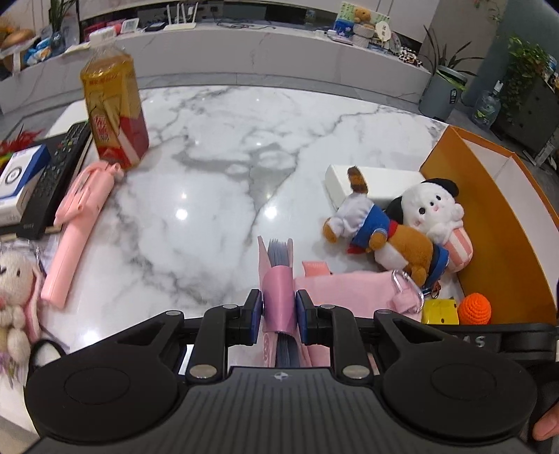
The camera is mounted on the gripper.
So is the pink stick-shaped gadget at column 73, row 223 further from the camera than 30 cm, would you say?
A. No
B. Yes
A. No
How far is the marble table at column 217, row 181 from me, looking through this camera?
A. 6.7 cm
B. 14.4 cm
C. 30.6 cm
D. 3.2 cm
C. 30.6 cm
From where this photo was taken, how far away is the tea bottle at column 114, row 108?
A. 22.2 cm
B. 43.3 cm
A. 22.2 cm
